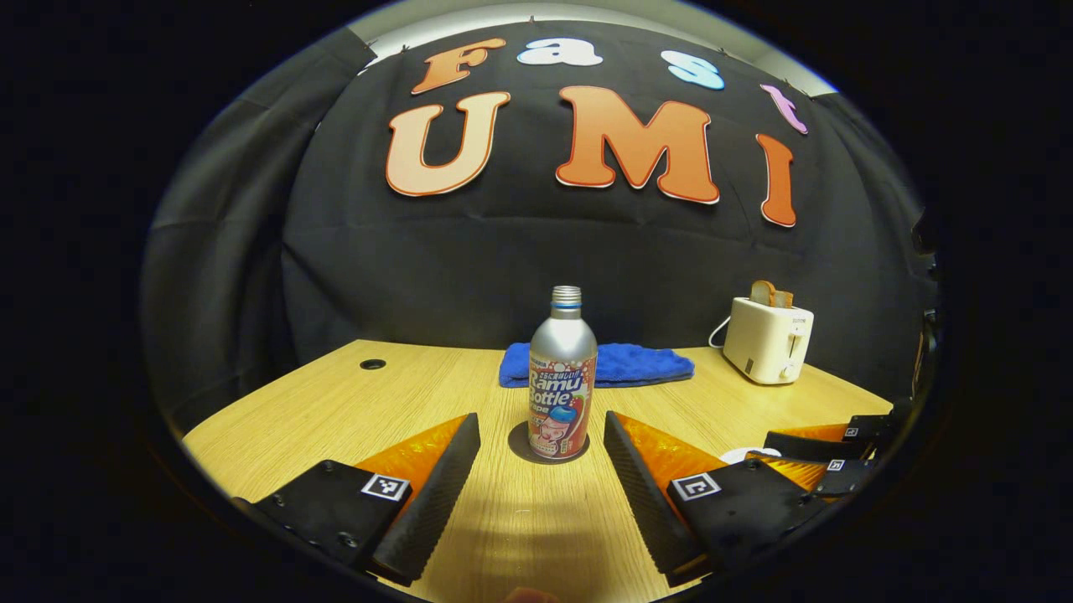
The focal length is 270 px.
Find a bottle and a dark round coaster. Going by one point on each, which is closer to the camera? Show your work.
Bottle: at (564, 340), depth ≈ 19.4 cm
Dark round coaster: at (520, 434), depth ≈ 25.8 cm
Depths: 19.4 < 25.8
Closer to the camera: bottle
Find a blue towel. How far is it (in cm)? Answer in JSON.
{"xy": [631, 365], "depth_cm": 41.5}
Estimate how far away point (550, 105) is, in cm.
41.2
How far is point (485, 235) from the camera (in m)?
0.470
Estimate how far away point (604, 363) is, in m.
0.419
